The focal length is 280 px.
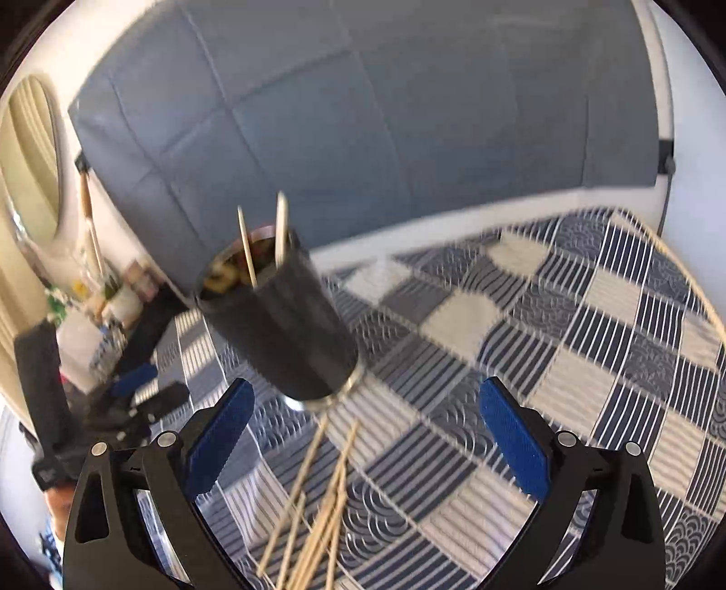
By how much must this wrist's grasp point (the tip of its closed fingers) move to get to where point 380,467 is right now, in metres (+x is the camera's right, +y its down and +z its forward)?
(0.014, 0.109, 0.086)

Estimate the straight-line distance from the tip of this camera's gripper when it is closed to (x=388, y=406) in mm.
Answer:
145

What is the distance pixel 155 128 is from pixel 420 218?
0.507 m

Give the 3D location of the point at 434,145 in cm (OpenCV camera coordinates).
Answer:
(10.6, -23.3, 35.9)

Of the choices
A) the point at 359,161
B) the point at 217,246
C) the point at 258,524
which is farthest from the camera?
the point at 217,246

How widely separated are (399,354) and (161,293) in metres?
0.593

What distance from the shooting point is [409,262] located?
0.399 meters

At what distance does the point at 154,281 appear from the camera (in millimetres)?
534

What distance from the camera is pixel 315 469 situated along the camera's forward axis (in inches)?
9.07

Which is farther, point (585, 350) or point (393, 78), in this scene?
point (393, 78)

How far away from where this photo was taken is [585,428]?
6.50 inches

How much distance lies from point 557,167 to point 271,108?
1.554 ft

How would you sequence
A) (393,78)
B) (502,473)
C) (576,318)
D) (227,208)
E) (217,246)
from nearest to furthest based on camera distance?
(502,473), (576,318), (393,78), (227,208), (217,246)

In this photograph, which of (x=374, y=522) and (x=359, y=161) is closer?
(x=374, y=522)

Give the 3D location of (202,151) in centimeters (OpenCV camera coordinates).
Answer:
(-26.7, -25.1, 35.7)

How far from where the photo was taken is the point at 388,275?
39.4cm

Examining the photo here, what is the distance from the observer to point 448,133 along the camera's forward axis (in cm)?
34.3

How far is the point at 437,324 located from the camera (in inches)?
12.05

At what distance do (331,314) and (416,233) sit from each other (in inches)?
10.00

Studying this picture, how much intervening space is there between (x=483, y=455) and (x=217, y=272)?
11.37 inches

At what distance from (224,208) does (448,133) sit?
1.294 ft

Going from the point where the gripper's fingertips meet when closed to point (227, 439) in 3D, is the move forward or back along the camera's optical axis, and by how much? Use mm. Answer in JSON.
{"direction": "back", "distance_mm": 47}

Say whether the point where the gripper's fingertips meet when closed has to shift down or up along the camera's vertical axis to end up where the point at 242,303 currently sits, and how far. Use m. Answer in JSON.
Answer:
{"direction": "up", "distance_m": 0.036}

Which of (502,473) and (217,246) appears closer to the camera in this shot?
(502,473)

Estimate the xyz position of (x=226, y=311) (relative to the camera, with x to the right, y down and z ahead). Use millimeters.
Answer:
(-96, 6, 180)

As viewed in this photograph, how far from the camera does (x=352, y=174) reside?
0.399 m

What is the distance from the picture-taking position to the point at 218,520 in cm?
20.3
